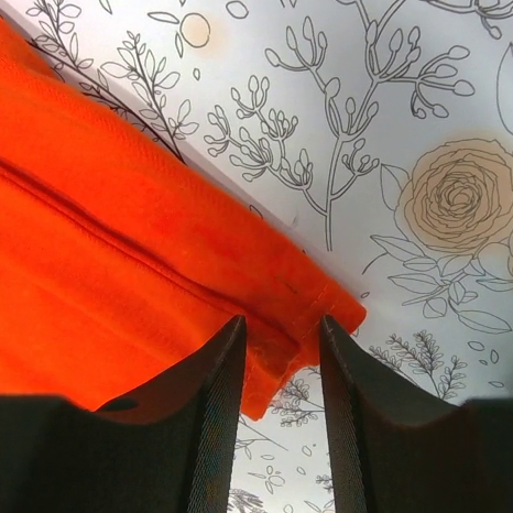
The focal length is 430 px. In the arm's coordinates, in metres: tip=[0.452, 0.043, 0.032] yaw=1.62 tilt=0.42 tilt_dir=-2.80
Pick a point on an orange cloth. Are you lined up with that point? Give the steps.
Orange cloth: pixel (90, 261)
Spot straight below the gripper: (284, 311)
Gap right in the picture ~ -0.072 m
Gap up in the picture ~ 0.016 m
Picture right, in the arm's axes = (cos(yaw), sin(yaw)) = (cos(1.62), sin(1.62)) = (-0.049, 0.999)
Picture up, in the arm's axes = (-sin(yaw), cos(yaw)) = (-0.999, -0.049)
Move = gap right * picture right + gap up * picture up = -0.072 * (-0.049, 0.999) + 0.016 * (-0.999, -0.049) = (-0.012, -0.073) m
Goal = tip + move = (0.452, 0.043) + (-0.012, -0.073) = (0.440, -0.030) m
Distance to move = sqrt((-0.012)**2 + (-0.073)**2) = 0.074 m
Lined up (within 0.02 m)? 0.074 >= 0.02, so no
